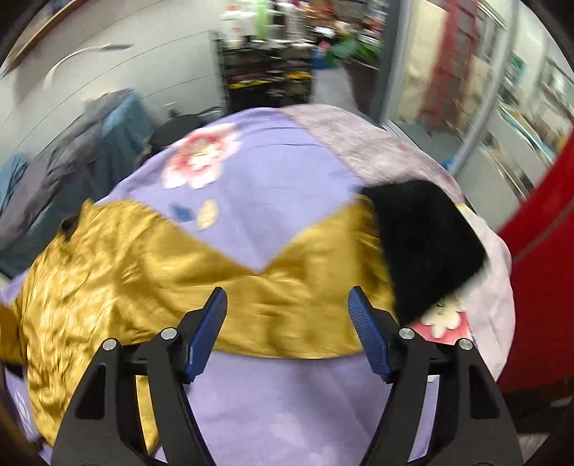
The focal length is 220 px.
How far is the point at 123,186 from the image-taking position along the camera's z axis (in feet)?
1.22

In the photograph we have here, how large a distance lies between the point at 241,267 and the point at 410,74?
1.86 meters

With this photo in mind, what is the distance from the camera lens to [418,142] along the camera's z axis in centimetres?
136.8

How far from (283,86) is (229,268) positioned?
76.7 cm

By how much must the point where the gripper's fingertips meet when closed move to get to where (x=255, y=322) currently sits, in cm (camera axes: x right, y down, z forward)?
(-3.4, 6.0, 9.3)

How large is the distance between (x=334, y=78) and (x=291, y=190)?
2655mm

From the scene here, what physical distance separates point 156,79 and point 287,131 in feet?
3.96

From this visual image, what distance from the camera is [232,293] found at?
243 mm

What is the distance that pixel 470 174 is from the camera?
34.98 inches

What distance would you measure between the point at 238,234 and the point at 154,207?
0.613 ft

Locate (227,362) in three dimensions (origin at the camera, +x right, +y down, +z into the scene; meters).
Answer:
(-0.069, 0.151, 0.217)

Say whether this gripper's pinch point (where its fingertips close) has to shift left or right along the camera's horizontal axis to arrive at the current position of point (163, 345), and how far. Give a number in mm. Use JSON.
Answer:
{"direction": "left", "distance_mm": 48}

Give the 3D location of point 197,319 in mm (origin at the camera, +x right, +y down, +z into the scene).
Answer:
(-39, 38, 85)

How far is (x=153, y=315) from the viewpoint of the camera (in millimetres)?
226

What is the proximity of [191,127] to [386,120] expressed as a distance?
4.910 ft

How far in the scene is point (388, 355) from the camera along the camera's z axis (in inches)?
2.64

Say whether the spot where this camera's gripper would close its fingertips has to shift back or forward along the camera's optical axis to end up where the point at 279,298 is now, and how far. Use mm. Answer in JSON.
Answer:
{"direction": "forward", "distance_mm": 98}

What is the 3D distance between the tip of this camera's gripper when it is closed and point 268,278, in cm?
12.1

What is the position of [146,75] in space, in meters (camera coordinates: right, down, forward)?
(-0.837, -0.936, 0.858)

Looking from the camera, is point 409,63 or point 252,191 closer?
point 252,191

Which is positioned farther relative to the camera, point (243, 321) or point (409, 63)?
point (409, 63)

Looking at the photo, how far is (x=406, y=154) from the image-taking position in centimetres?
33.4

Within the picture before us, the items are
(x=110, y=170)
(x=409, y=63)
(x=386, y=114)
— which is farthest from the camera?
(x=386, y=114)

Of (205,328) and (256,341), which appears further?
(256,341)

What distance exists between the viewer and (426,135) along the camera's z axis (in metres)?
1.43

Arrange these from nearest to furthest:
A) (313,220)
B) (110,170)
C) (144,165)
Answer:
1. (313,220)
2. (144,165)
3. (110,170)

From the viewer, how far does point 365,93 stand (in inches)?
63.63
